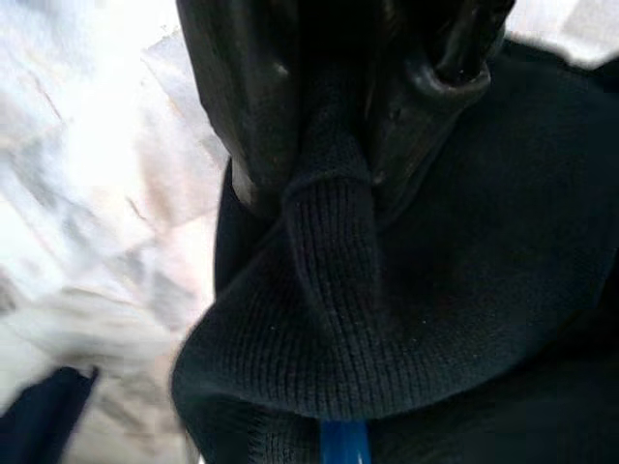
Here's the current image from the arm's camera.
[request] distance from camera to pixel <48, 390> in cm? Leave out the unit.
[reply] 82.5
[request] How do pixel <397, 176> and pixel <59, 123> compare, which is closer to the camera?
[reply] pixel <397, 176>
[request] Quick one: depth of pixel <102, 106> in cm? Leave out the unit.
[reply] 70.6
[request] Distance of pixel <391, 139> from the lens in cm? Leave out the unit.
[reply] 6.4
[request] What depth does the camera see pixel <451, 249> at in cm? Leave out the unit.
[reply] 8.0
[request] How far back from the lens is pixel <565, 163> in cm? Leave out the unit.
[reply] 9.5
[request] Can you estimate how far pixel <59, 123> is from pixel <397, 176> in cm? Leave out the unit.
[reply] 83.3
[request] So how far is pixel <565, 163> from pixel <391, 139> in cm? Leave out the unit.
[reply] 6.0
